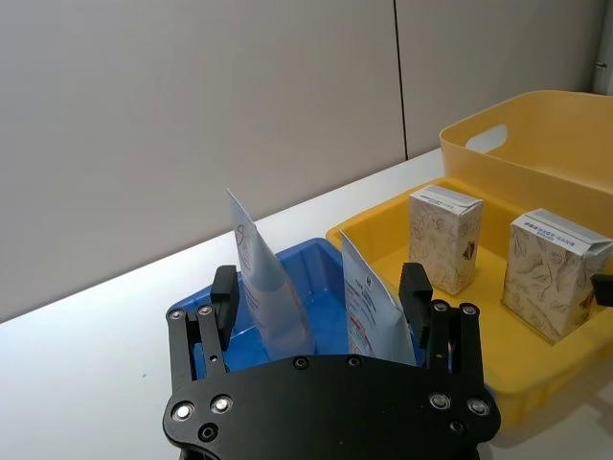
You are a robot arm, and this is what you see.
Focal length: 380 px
More than 0.7m between the camera and the spot at (463,182)? Write 1 for yes and 0 for no. 0
How far back from the lens is the spot at (259,71)? Tell me briefly. Estimated at 0.509m.
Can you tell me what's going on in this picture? A black robotic gripper is positioned over a blue bin holding two whitish packages, next to a yellow bin with two patterned cartons, on a white surface.
Which is closer: the point at pixel (263,288), the spot at (153,325)? Tell me briefly. The point at pixel (263,288) sits closer.
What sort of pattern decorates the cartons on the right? Brown swirling line drawings on beige
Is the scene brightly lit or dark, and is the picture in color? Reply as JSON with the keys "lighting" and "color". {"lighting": "bright", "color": true}
Verify: the spot at (139,333) has smaller depth from the camera than the spot at (589,379). Write 1 for yes and 0 for no. 0
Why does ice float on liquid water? Ice is less dense than liquid water because its molecules spread out as it freezes.
